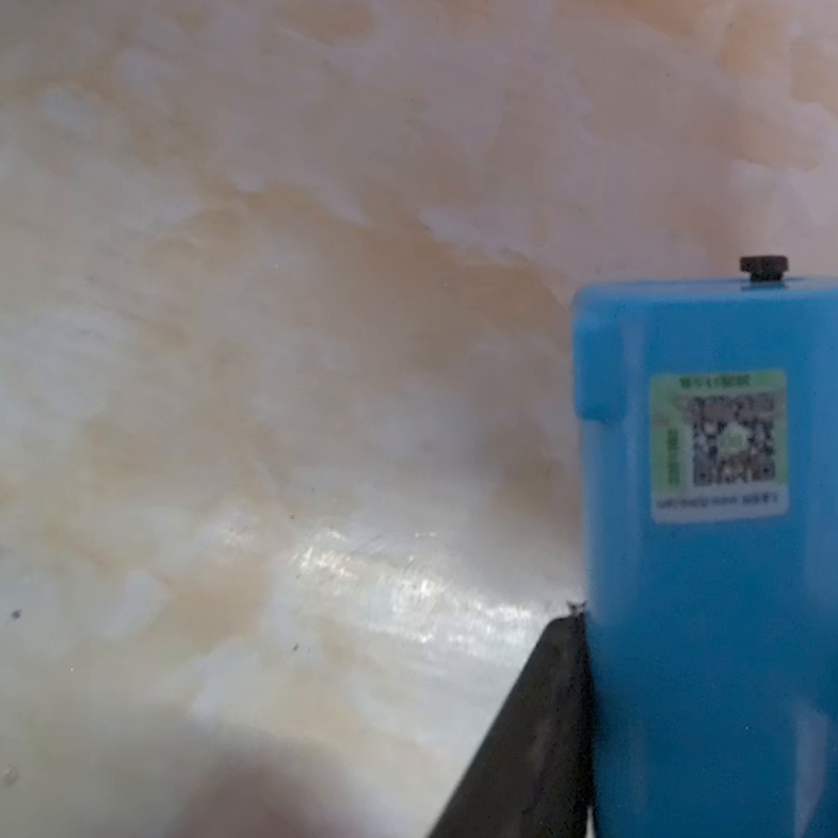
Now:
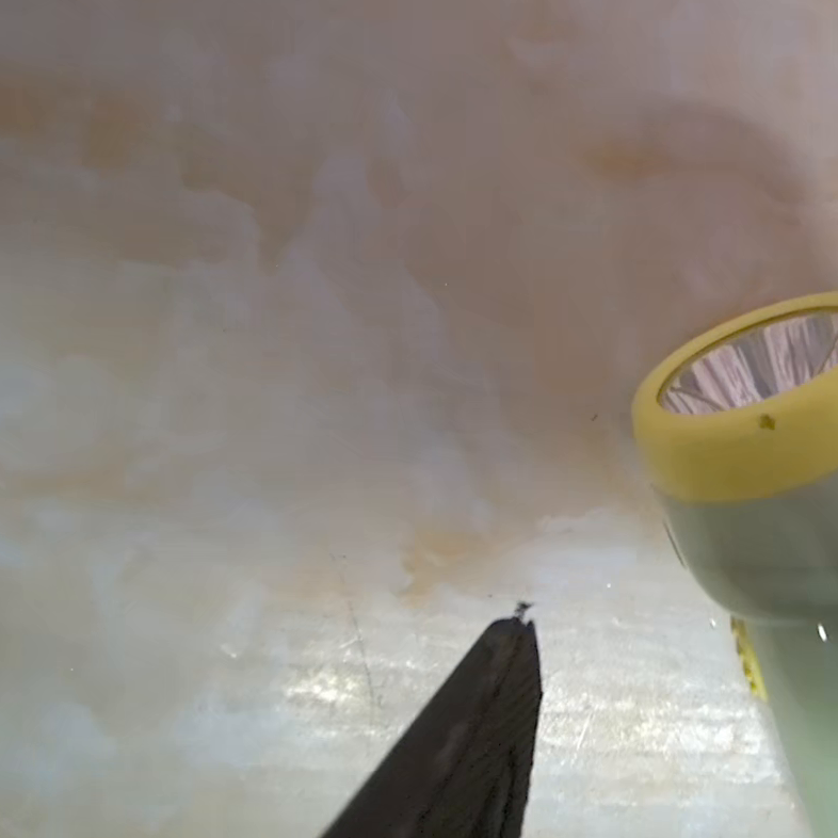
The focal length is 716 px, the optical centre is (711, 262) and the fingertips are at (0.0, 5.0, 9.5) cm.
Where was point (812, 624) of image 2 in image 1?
out of view
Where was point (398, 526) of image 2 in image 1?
out of view
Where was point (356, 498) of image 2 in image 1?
out of view
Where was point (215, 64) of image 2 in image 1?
out of view
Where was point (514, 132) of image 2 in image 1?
out of view
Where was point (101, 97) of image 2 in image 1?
[740, 6]
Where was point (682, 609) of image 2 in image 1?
out of view
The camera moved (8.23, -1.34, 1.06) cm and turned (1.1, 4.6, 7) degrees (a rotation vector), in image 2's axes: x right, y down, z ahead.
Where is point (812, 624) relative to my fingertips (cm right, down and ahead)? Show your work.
Same point in image 1: out of view, so can't triangulate
Depth ~ 10.4 cm
Right of the camera ~ 1.5 cm
Down from the camera ~ 4.9 cm
Offset = (right, down, depth) - fingertips = (1.5, 4.9, 10.4) - (0.0, 5.0, 9.5) = (1.5, -0.1, 0.9) cm
If I closed now, would that point be between the fingertips? maybe
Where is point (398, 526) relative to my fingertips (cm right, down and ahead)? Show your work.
Same point in image 1: out of view, so can't triangulate
Depth ~ 12.0 cm
Right of the camera ~ -5.3 cm
Down from the camera ~ 4.1 cm
Offset = (right, down, depth) - fingertips = (-5.3, 4.1, 12.0) - (0.0, 5.0, 9.5) = (-5.3, -0.9, 2.5) cm
If I closed now, would that point be between the fingertips? no
